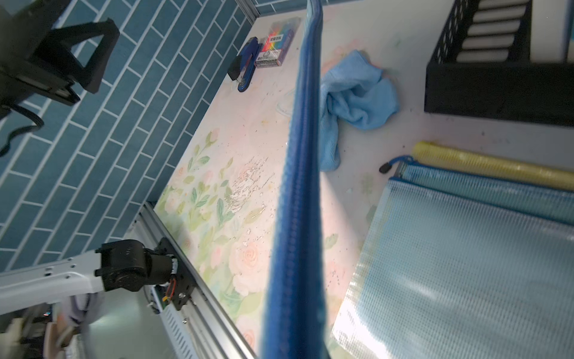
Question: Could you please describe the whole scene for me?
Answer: A table with a floral surface stands beside a wall with a blue brick or tile pattern. On it are a crumpled blue cloth, zippered mesh pouches, a black basket and a few small items near the wall. A blurry blue strip runs down the middle of the view, and parts of a robot arm appear on the left.

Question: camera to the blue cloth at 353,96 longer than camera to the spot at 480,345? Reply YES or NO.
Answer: YES

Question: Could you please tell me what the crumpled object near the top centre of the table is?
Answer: It looks like a crumpled light blue cloth.

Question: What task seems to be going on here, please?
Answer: Possibly tidying or sorting items on a table

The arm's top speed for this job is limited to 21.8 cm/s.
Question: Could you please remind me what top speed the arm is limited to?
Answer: 21.8 cm/s

